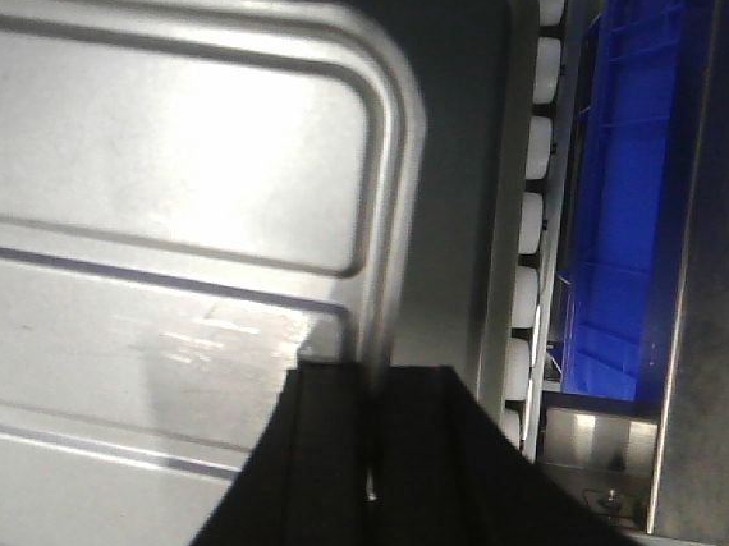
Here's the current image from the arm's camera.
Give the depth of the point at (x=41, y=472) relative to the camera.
Roughly 14.5 cm.

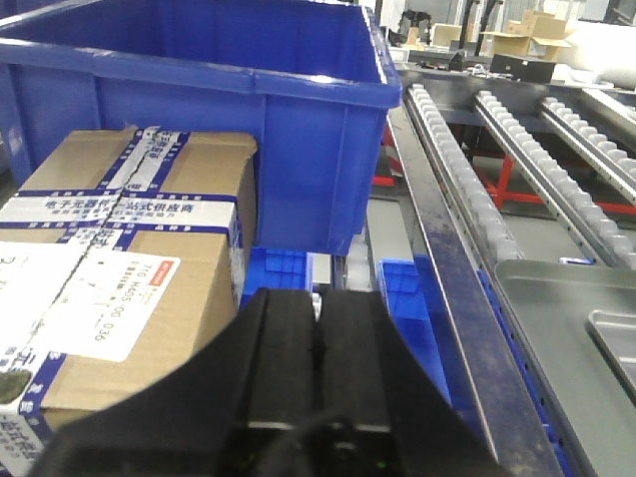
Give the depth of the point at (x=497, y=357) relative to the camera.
Roughly 34.8 cm.

